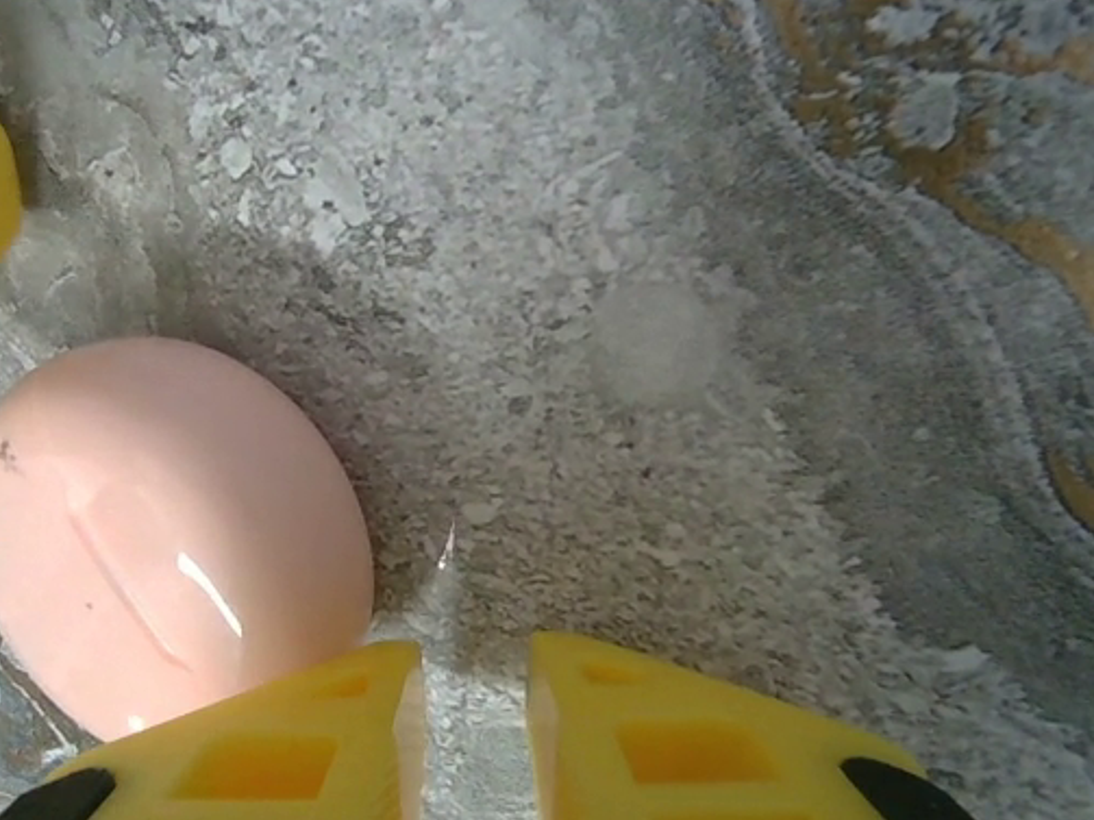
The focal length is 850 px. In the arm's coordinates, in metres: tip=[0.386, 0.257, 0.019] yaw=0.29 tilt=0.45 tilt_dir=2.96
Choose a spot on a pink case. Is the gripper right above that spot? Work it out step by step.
Pink case: pixel (170, 536)
Where the gripper would land: (486, 657)
Error right in the picture ≈ -0.022 m
Error up in the picture ≈ 0.022 m
Picture right, in the arm's axes = (cos(yaw), sin(yaw)) = (cos(0.29), sin(0.29)) = (0.958, 0.286)
Picture up, in the arm's axes = (-sin(yaw), cos(yaw)) = (-0.286, 0.958)
Move = error right × picture right + error up × picture up = -0.022 × (0.958, 0.286) + 0.022 × (-0.286, 0.958) = (-0.027, 0.015) m
New position = tip + move = (0.386, 0.257) + (-0.027, 0.015) = (0.359, 0.272) m
Distance to move = √((-0.027)² + 0.015²) = 0.031 m
Lined up (within 0.02 m)? 0.031 ≥ 0.02, so no
